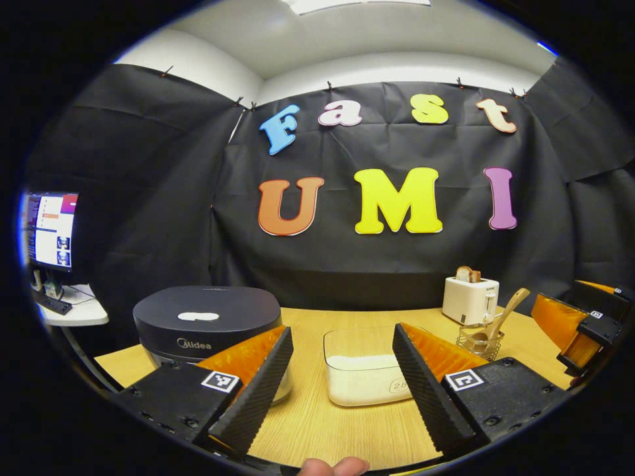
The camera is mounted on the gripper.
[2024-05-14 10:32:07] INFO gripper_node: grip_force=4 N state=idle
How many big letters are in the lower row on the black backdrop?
Three letters
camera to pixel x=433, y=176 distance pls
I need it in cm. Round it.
64 centimetres
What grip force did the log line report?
The log line reported a grip force of 4 N.
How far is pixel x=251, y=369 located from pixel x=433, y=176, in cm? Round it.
79 centimetres
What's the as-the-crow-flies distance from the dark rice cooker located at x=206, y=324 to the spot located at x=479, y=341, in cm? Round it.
44 centimetres
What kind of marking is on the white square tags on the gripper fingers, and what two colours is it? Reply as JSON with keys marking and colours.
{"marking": "square fiducial-style pattern", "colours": ["black", "white"]}
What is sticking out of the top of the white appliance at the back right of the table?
Slices of bread are sticking out of the top of it.
